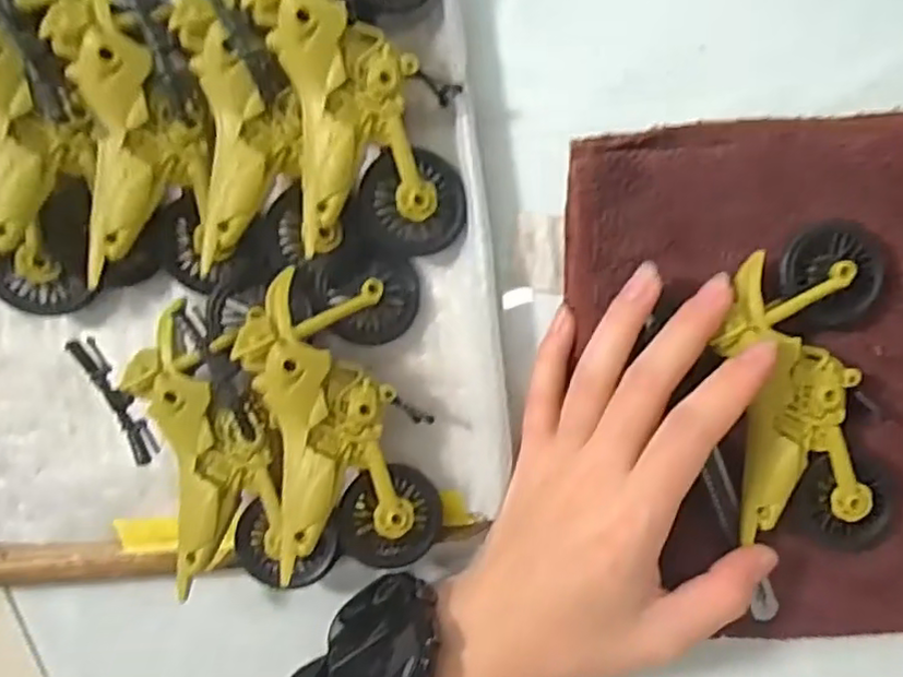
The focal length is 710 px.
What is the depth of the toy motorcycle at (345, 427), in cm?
25.9
